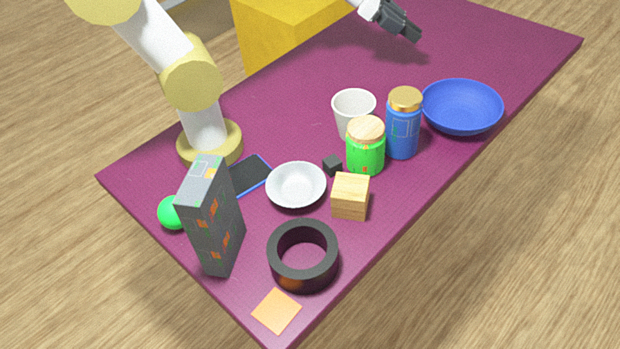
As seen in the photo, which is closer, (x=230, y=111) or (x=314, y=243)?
(x=314, y=243)

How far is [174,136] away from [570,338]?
1166 millimetres

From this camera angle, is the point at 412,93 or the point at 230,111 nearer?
the point at 412,93

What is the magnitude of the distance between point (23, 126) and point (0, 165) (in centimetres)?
24.4

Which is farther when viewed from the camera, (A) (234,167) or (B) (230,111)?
(B) (230,111)

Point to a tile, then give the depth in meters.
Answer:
(276,311), 0.651 meters

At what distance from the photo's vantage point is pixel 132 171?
868 mm

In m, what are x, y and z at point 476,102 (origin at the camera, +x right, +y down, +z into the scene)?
(0.336, -0.146, 0.906)

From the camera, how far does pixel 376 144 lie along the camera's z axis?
754 mm

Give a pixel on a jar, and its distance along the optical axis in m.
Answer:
[403,122], 0.760 m

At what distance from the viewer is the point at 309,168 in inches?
31.78

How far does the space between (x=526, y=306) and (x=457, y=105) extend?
727 mm

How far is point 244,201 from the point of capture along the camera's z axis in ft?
2.611

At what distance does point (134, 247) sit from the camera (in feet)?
5.063

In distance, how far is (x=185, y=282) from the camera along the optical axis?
143.7 centimetres

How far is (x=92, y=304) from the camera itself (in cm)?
141.1

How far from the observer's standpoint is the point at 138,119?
2005 mm

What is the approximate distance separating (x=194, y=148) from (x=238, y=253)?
0.778ft

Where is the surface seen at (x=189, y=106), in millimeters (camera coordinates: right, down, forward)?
(-197, -112, 738)

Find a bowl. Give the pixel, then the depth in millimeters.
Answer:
(295, 184), 808 millimeters
